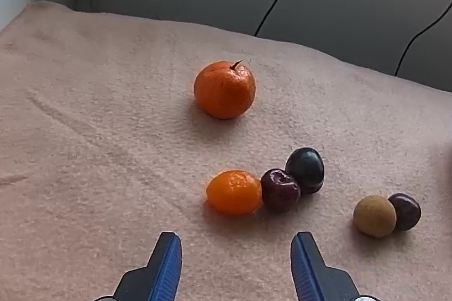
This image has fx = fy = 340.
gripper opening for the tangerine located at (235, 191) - 2.8 cm
